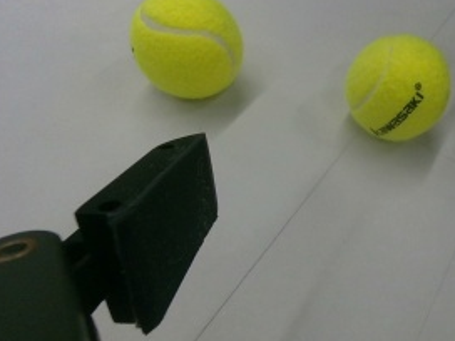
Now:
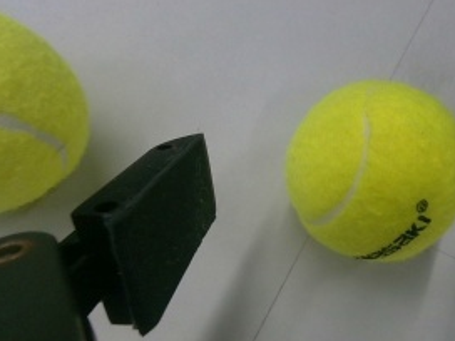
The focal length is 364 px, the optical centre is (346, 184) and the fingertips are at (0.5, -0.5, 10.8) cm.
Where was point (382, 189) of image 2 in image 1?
[396, 75]
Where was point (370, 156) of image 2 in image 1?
[390, 59]
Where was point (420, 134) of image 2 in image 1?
[418, 51]
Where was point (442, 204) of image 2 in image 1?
[430, 88]
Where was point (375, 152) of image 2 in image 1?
[393, 58]
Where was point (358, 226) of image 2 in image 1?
[383, 97]
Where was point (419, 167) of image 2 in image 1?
[416, 65]
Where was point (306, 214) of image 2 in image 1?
[356, 100]
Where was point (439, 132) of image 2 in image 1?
[428, 51]
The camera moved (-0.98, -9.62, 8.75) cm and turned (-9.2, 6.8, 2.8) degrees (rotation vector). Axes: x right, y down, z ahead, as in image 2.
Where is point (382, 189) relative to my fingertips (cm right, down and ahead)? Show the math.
Same point in image 1: (396, 75)
Lens distortion: small
Without the rotation = (396, 75) rotated by (9.2, -6.8, -2.8) degrees = (347, 7)
Disparity in y = 7 - 189 = -182 px
Pixels from centre = 7 - 184 = -177 px
Depth = (focal length * move down - pixels from centre * move ahead) / disparity = (364 * (-9.62) - (-177) * 8.75) / (-182) = (-3501.68 - (-1548.75)) / (-182) = -1952.93 / (-182) = 10.7 cm
Right of the camera = (x - centre x) * depth / focal length = (382 - 346) * 10.7 / 364 = 1.1 cm
Down from the camera = (y - centre y) * depth / focal length = (189 - 184) * 10.7 / 364 = 0.1 cm
From the fingertips = (right, down, depth) - fingertips = (1.1, 0.1, 10.7) - (0.5, -0.5, 10.8) = (0.6, 0.6, -0.1) cm
Between the fingers? yes
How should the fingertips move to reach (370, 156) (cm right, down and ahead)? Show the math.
Same point in image 1: (390, 59)
Lens distortion: small
Without the rotation = (390, 59) rotated by (9.2, -6.8, -2.8) degrees = (340, -11)
Disparity in y = -11 - 156 = -167 px
Pixels from centre = -11 - 184 = -195 px
Depth = (focal length * move down - pixels from centre * move ahead) / disparity = (364 * (-9.62) - (-195) * 8.75) / (-167) = (-3501.68 - (-1706.25)) / (-167) = -1795.43 / (-167) = 10.8 cm
Right of the camera = (x - centre x) * depth / focal length = (370 - 346) * 10.8 / 364 = 0.7 cm
Down from the camera = (y - centre y) * depth / focal length = (156 - 184) * 10.8 / 364 = -0.8 cm
From the fingertips = (right, down, depth) - fingertips = (0.7, -0.8, 10.8) - (0.5, -0.5, 10.8) = (0.2, -0.3, 0.0) cm
Between the fingers? yes
